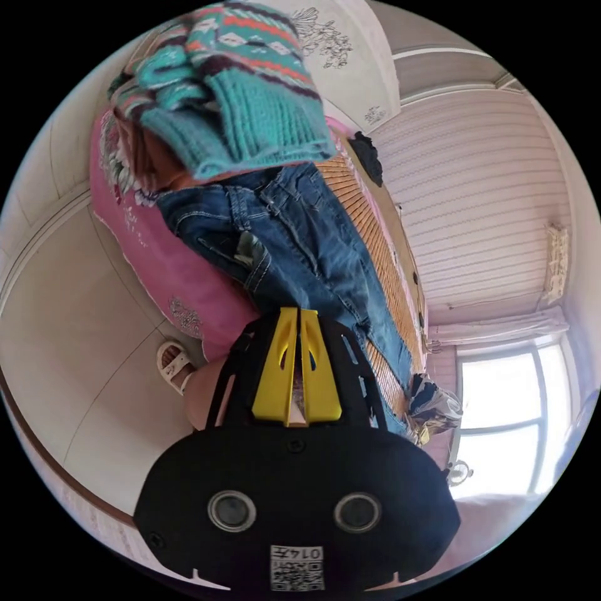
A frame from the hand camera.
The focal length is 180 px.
What's the camera-distance offset of the surface at <160, 339> beyond the surface at <302, 238>? Report lengths in centimeters. Digits only.
20.7
Which is farther away in this picture, the surface at <429, 295> or the surface at <404, 313>?
surface at <429, 295>
Depth reading at the surface at <176, 436>? Report lengths in centimeters. Digits only.
48.3
If I'm looking through this camera, how far away is the surface at <374, 178>? Report lengths in centimeters. Digits only.
114.7
Estimate the distance between the camera and the surface at <422, 442>. Report lengths in centimeters. Digits only.
78.8
How much is the distance from the surface at <160, 339> to the surface at <429, 295>? Report lengths in centimeters. Digits only.
290.1
